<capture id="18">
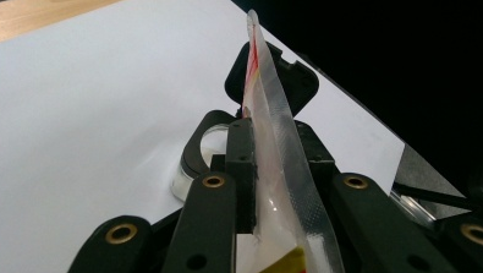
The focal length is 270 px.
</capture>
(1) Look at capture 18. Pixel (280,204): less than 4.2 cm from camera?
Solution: no
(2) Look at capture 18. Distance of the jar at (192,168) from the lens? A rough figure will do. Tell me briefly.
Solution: Roughly 22 cm.
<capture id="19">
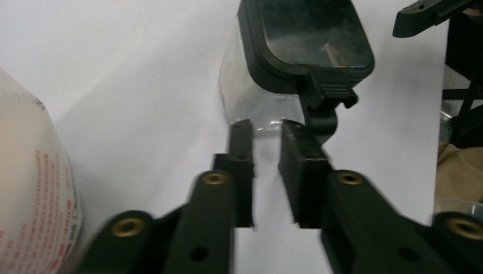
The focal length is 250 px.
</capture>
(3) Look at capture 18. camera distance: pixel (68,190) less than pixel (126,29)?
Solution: yes
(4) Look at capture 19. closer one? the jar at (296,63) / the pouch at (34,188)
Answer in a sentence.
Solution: It looks like the pouch is nearer.
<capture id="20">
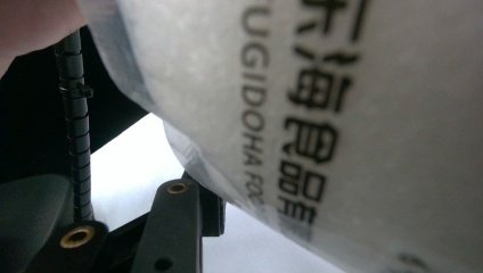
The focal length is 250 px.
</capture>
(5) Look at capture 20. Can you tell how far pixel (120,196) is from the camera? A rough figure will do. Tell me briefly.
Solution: 28 cm from the camera.
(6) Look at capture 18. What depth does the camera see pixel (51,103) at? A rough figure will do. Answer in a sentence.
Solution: Pixel (51,103) sits about 29 cm away.
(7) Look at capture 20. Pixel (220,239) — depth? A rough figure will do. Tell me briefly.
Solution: Around 21 cm.
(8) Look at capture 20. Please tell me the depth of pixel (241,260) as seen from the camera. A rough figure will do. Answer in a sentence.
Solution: It's 19 cm away.
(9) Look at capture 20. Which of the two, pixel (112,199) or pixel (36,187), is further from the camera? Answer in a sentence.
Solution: I think pixel (112,199).
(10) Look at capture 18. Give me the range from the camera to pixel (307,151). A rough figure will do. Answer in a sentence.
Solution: The camera is 9 cm from pixel (307,151).
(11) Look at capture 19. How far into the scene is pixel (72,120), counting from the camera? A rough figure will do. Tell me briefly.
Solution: About 17 cm from the camera.
